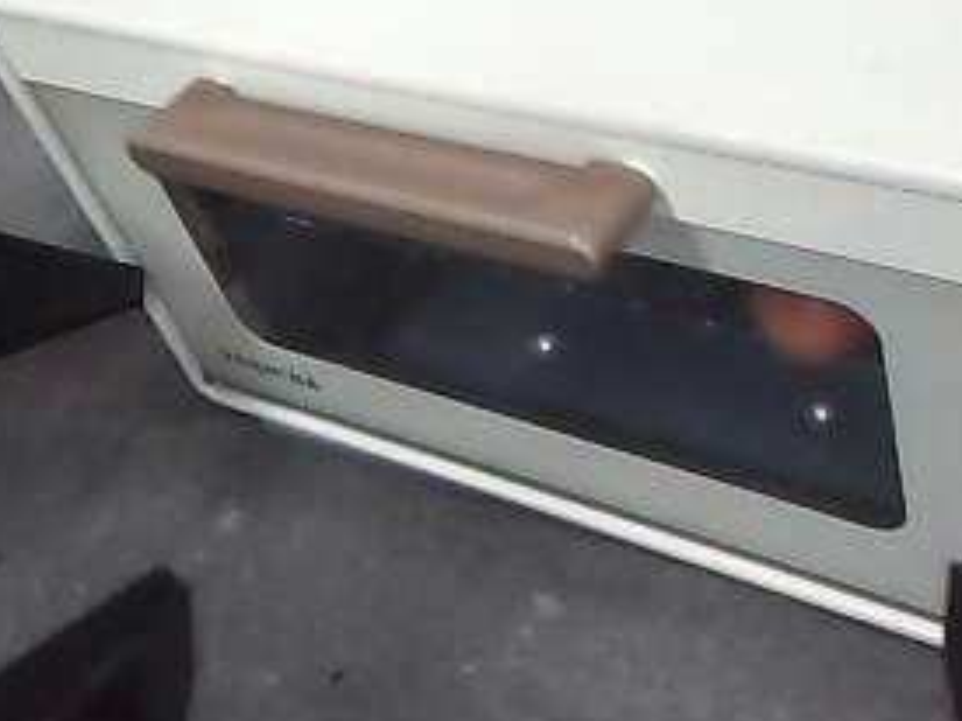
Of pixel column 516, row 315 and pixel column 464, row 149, pixel column 516, row 315 is lower.
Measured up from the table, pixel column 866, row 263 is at 17.0 cm.
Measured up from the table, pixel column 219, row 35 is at 20.0 cm.
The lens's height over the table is 41.1 cm.
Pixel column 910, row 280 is 16.8 cm above the table.
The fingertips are 30.7 cm off the table.
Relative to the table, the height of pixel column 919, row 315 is 15.7 cm.
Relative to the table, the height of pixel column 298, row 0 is 20.1 cm.
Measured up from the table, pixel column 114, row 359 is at 0.0 cm.
